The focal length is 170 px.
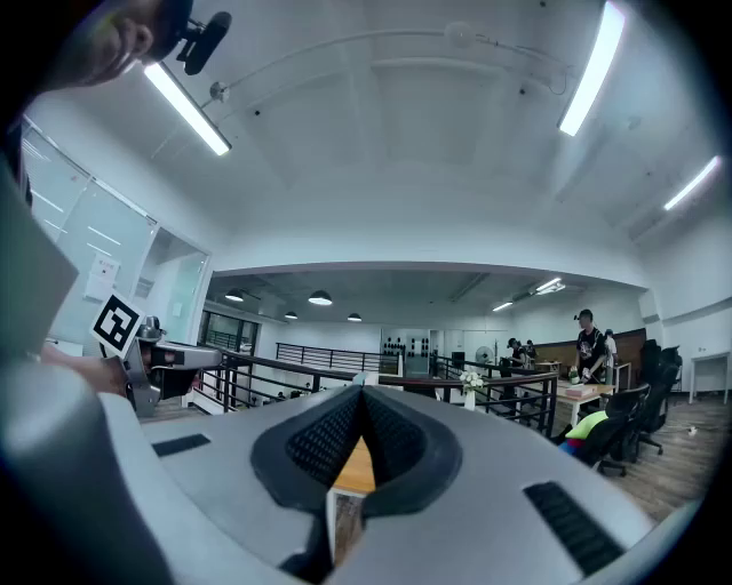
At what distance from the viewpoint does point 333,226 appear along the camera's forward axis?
6.499 feet

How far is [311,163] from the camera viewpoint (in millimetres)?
1998

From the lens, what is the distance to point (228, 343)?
5.000 meters

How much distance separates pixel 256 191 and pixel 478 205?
329.4 cm

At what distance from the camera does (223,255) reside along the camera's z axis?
2211 millimetres

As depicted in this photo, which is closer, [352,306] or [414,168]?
[414,168]

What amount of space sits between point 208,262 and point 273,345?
5594 millimetres

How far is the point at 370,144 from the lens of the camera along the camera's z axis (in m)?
1.777

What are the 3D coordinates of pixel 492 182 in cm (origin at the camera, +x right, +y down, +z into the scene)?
(178.2, -165.5, 184.8)

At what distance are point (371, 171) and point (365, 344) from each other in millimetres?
5913

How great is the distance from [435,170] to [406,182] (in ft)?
1.649

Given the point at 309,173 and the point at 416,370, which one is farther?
the point at 416,370

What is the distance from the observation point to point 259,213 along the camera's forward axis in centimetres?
231.4

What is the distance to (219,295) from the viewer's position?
13.098 ft

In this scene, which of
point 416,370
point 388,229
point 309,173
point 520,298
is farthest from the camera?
point 416,370

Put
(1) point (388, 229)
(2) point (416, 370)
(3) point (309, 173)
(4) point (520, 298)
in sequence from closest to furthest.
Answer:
(1) point (388, 229) < (3) point (309, 173) < (4) point (520, 298) < (2) point (416, 370)

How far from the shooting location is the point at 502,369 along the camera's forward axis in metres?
2.211

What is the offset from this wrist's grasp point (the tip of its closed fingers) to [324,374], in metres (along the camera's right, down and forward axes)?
(-0.411, 0.693, 1.490)

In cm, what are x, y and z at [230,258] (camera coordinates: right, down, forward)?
(-204.1, -60.0, 216.1)

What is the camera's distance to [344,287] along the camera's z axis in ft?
19.168

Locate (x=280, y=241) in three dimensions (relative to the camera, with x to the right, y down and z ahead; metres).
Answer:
(-1.125, -0.749, 2.063)

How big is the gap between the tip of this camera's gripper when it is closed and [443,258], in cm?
179.3

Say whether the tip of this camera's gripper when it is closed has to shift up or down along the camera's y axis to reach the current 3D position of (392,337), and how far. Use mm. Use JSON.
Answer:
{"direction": "down", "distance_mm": 1547}

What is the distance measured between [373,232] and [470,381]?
5.544 ft

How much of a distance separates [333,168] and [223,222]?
6.207ft

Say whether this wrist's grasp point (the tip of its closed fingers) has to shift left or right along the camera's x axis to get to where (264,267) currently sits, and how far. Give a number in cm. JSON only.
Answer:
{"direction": "left", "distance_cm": 129.6}
